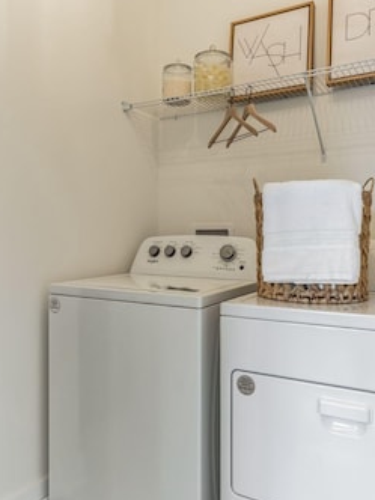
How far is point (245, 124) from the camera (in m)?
1.855
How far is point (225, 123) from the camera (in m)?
1.854
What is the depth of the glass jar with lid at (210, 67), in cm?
195.1
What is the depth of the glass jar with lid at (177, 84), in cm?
203.3
